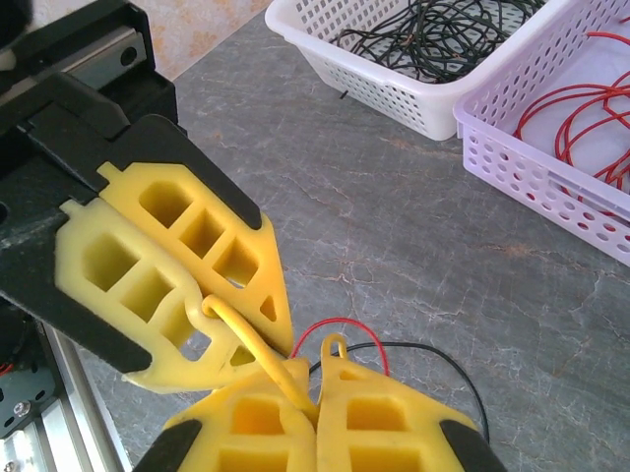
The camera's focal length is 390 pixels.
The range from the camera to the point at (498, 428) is 26.7 cm.
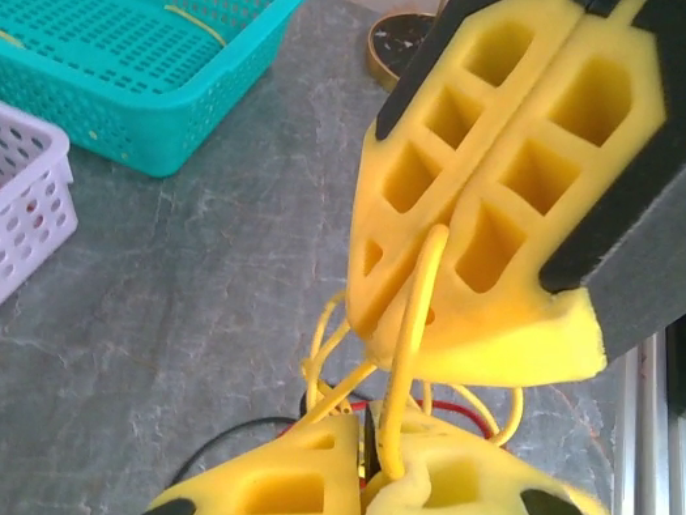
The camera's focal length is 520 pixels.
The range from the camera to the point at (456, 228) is 7.8 cm.
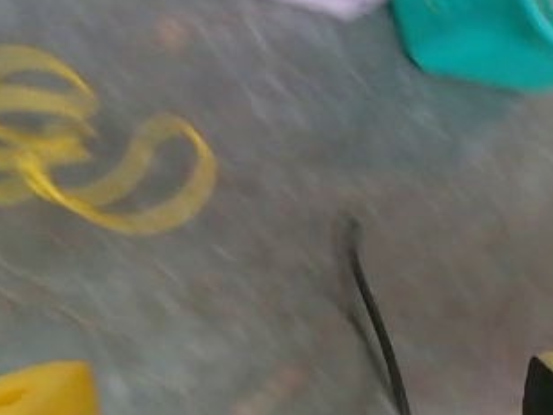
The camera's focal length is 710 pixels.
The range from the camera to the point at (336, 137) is 40.1 cm.
